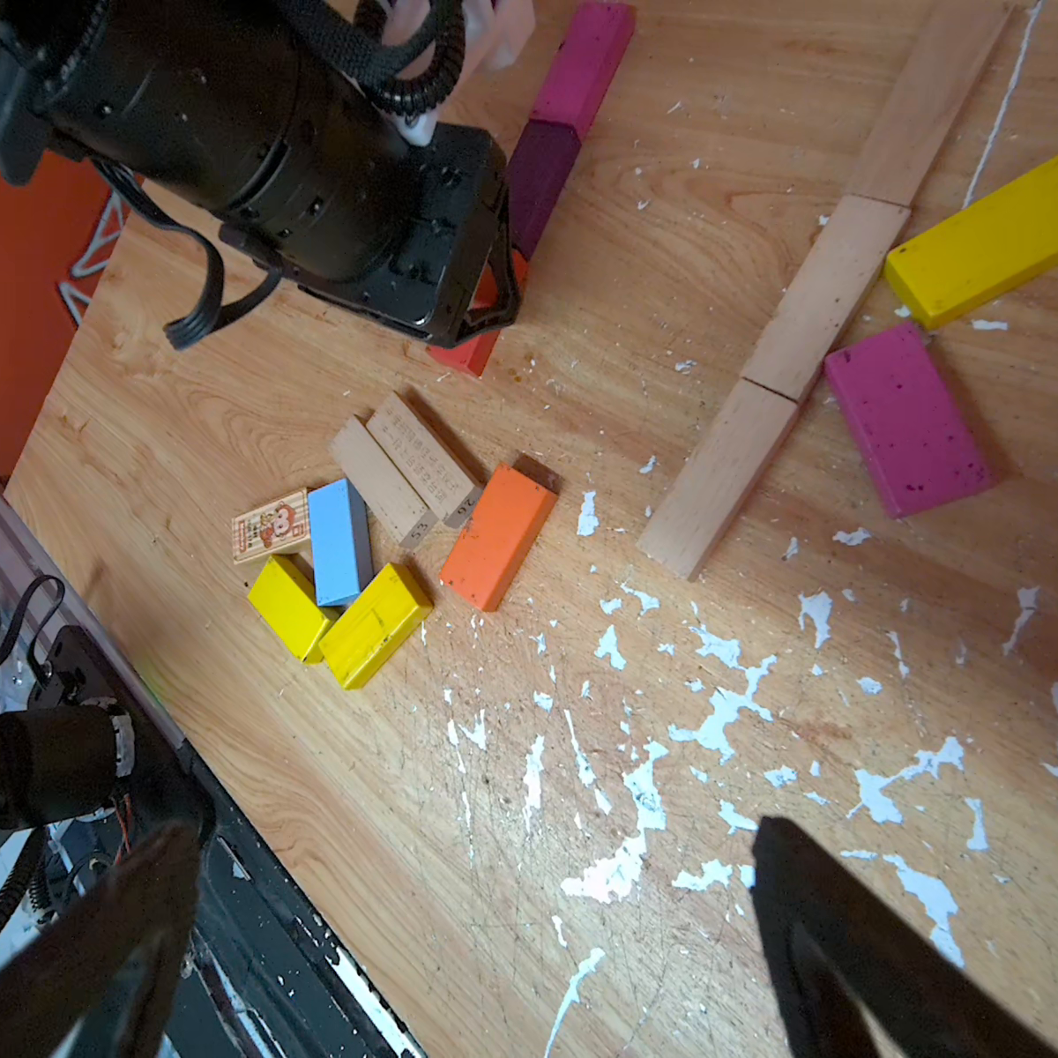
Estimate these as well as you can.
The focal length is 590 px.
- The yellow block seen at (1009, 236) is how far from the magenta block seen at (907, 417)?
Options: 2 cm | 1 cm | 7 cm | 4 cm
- 7 cm
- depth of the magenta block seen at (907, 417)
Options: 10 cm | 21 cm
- 21 cm
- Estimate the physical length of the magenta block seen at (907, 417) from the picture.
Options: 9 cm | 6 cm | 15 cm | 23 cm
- 6 cm
